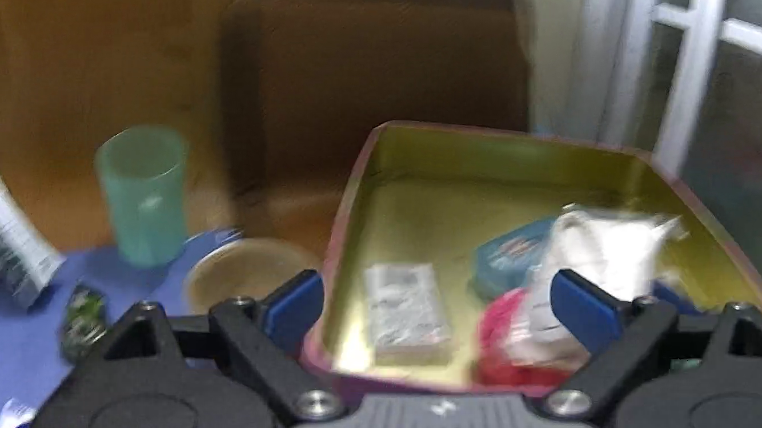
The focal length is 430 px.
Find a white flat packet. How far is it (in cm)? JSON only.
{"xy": [410, 310], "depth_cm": 27.8}
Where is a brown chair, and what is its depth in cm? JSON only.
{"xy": [376, 70], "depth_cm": 41.5}
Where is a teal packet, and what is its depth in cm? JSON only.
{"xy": [510, 255], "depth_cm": 31.3}
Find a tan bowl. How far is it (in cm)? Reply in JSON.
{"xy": [244, 275], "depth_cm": 23.9}
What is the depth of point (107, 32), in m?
0.288
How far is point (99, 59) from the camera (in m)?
0.294
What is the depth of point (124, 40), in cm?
30.2
